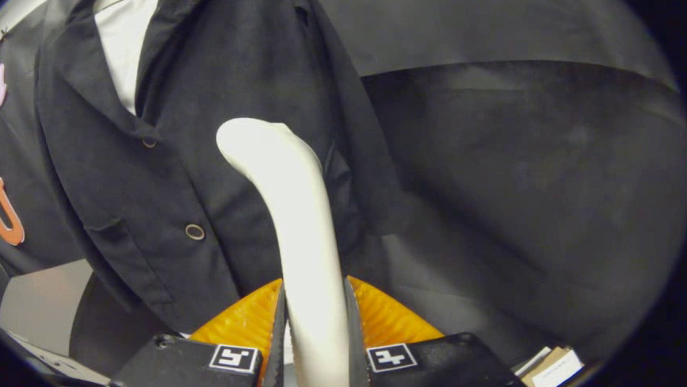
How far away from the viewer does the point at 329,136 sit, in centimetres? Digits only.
31.0

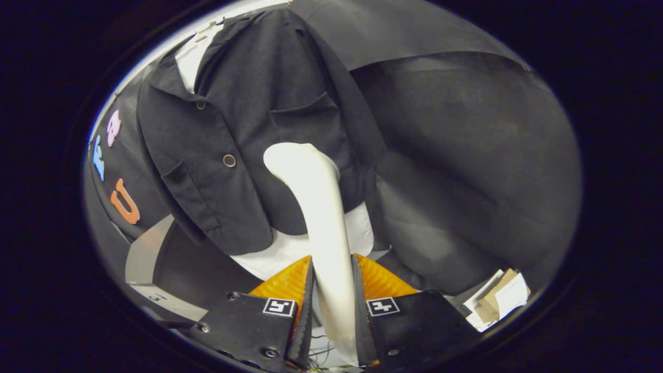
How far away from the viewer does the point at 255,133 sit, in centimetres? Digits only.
24.0

